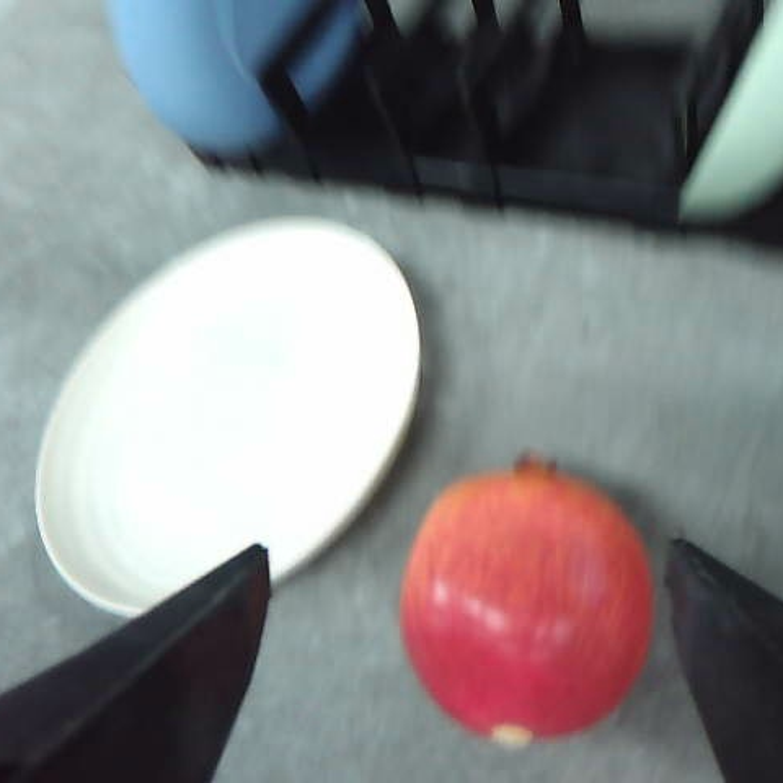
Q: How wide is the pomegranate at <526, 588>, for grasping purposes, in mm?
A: That'd be about 75 millimeters.
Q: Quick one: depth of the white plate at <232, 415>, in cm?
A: About 36.4 centimeters.
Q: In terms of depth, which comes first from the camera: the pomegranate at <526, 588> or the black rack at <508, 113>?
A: The pomegranate is in front.
